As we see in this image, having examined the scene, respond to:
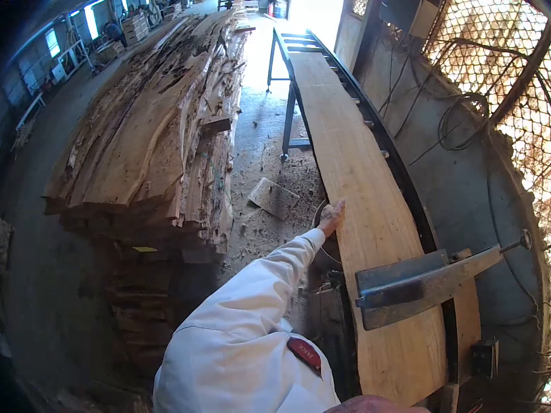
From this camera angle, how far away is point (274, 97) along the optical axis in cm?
262.7

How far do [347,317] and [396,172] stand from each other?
2.044ft

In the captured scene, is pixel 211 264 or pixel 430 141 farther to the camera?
pixel 211 264

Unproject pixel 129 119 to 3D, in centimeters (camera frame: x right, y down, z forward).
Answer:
(-70.1, -41.7, 76.3)

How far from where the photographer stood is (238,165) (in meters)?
1.981

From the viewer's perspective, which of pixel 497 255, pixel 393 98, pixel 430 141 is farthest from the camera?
pixel 393 98

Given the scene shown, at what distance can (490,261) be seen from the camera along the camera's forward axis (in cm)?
37.8

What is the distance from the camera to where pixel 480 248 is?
734mm

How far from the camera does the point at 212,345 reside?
0.538 ft

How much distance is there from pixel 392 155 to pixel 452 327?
79.1 centimetres

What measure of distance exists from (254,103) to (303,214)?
1.711 meters

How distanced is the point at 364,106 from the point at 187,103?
92.7 centimetres

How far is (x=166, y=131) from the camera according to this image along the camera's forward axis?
27.89 inches

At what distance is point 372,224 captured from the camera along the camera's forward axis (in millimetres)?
675

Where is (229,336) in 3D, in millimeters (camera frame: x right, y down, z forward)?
(-50, 132, 183)

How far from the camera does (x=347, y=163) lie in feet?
2.607

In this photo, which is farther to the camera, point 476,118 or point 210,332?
point 476,118

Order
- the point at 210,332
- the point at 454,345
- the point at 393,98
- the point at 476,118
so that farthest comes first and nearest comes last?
the point at 393,98, the point at 476,118, the point at 454,345, the point at 210,332

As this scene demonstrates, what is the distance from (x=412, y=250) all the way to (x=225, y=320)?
2.281 ft

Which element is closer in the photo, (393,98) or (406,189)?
(406,189)

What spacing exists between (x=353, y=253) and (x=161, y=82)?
1.231 meters

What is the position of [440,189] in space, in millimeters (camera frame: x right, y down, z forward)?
(1065, -127, 1061)

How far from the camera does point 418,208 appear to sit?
2.328 feet
